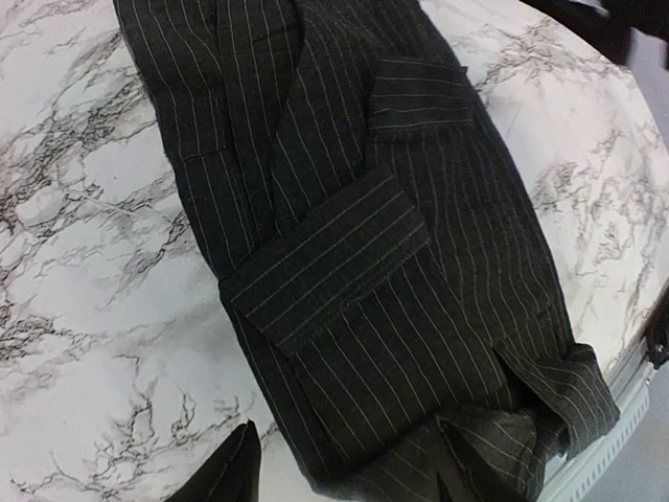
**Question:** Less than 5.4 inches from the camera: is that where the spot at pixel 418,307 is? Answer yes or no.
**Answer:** no

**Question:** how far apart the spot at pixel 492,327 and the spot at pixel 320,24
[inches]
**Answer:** around 9.5 inches

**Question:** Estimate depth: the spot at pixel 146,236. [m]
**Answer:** around 0.187 metres

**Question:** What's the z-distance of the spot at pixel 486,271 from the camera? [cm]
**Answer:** around 23.5 centimetres

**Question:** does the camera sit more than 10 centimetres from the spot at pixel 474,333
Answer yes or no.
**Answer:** yes

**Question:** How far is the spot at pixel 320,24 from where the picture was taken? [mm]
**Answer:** around 204 millimetres

